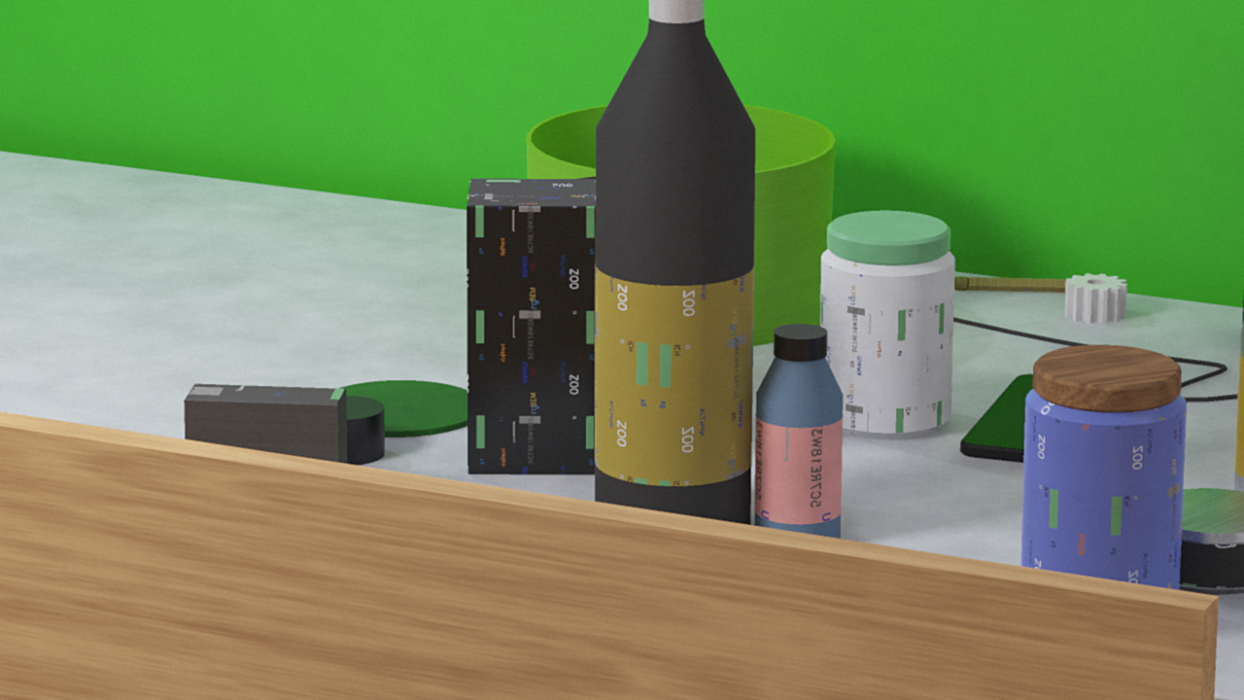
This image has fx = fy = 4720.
How far does the camera sit from the jar @ 889,321?
Options: 1.37 m | 2.80 m
2.80 m
Any idea how far the pencil @ 1010,284 is from the gear @ 1095,298?
Options: 0.08 m | 0.04 m
0.08 m
The jar @ 889,321 and the bottle @ 674,279: distance?
Options: 0.26 m | 0.12 m
0.26 m
How far does the camera sit from the bottle @ 674,279?
Options: 0.56 m | 2.58 m | 1.55 m | 0.93 m
2.58 m
For this image, is the pencil @ 1010,284 less than 2 m away from the camera?
Options: Yes | No
No
